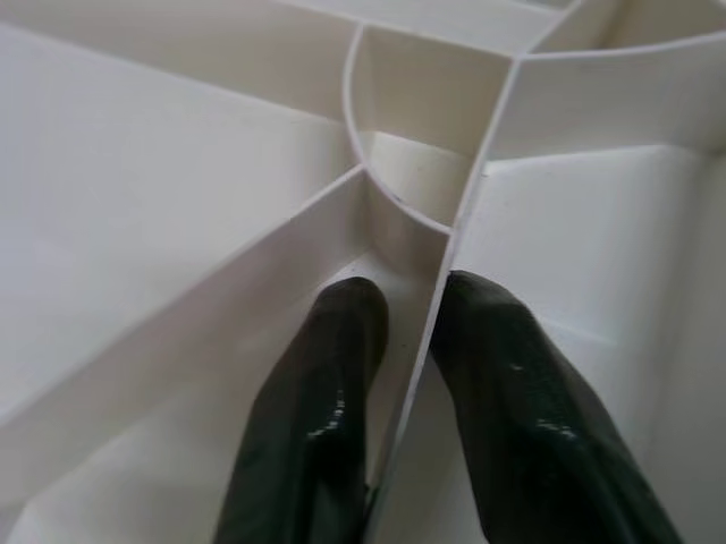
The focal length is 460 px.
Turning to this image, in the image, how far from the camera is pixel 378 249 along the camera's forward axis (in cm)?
11.4

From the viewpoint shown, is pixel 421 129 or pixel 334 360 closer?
pixel 334 360

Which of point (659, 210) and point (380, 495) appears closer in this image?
point (380, 495)

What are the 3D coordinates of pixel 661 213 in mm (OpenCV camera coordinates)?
(74, -14, 116)

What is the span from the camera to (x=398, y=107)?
11.8 centimetres

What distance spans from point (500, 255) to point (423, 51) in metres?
0.050

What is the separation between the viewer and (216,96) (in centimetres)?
13.7

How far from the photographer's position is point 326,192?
0.101 m

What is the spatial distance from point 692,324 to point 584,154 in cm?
4.9

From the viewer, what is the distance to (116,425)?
0.330 feet

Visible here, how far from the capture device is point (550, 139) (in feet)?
0.387

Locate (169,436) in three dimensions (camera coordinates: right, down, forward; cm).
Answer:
(-4.4, 3.7, 10.1)

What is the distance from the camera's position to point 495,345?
6.8cm

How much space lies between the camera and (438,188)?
120 mm

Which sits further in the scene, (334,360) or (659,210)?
(659,210)

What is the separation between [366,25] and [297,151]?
0.037 meters

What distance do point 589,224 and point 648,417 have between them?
0.046m

